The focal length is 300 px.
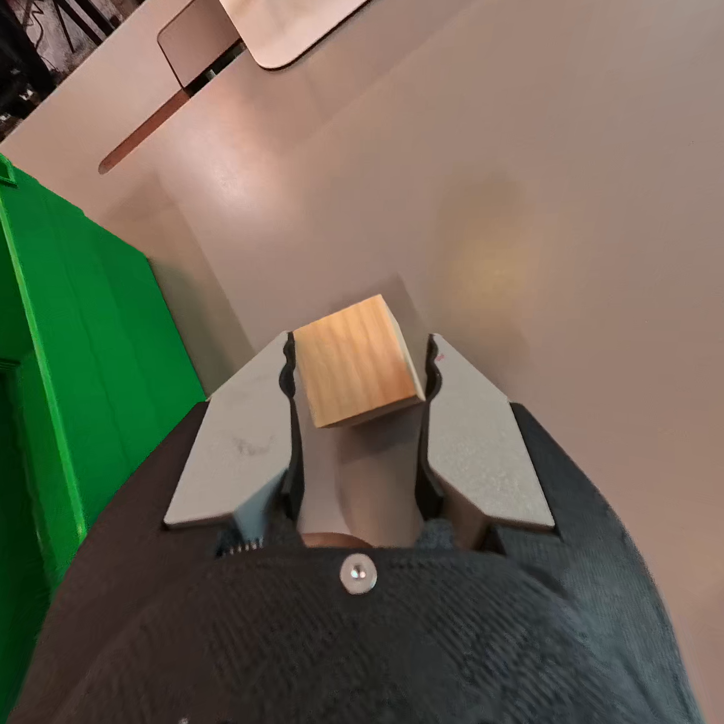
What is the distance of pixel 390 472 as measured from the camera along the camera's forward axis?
178 mm

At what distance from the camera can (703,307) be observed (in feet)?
0.487

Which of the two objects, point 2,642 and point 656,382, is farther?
point 2,642

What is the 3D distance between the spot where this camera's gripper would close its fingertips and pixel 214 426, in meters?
0.087

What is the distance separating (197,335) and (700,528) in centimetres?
31.1

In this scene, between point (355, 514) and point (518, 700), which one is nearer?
point (518, 700)

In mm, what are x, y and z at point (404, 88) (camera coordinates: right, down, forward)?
(31, -198, 220)

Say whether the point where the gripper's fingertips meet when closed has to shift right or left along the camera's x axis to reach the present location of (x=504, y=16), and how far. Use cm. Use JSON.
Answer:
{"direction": "right", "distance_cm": 9.7}

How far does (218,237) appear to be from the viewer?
24.8 cm

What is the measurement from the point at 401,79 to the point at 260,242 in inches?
6.19

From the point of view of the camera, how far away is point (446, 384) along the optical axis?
98 mm

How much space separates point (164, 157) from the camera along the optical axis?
284 millimetres

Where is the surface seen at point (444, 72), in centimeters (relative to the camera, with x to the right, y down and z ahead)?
(5.8, -20.3, 21.3)

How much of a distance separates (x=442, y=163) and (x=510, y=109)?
0.169 feet

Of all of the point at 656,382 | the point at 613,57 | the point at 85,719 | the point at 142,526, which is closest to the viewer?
the point at 85,719

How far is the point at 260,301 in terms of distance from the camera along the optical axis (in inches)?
8.87

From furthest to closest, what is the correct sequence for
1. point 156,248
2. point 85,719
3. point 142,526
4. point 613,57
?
point 156,248, point 613,57, point 142,526, point 85,719

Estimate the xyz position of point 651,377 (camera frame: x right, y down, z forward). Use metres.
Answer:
(0.143, 0.008, 0.150)

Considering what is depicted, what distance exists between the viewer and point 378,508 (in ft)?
0.579

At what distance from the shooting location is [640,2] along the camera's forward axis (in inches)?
7.15

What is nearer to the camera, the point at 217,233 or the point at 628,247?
the point at 628,247

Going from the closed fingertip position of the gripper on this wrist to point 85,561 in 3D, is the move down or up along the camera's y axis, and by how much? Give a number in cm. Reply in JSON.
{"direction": "down", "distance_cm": 5.0}

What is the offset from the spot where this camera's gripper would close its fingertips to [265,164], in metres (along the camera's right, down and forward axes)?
(-0.078, -0.146, 0.094)

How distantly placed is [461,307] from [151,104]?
0.371 meters

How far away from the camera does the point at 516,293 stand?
6.89 inches

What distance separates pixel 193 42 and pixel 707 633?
0.560 m

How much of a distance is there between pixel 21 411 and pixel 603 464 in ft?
1.467
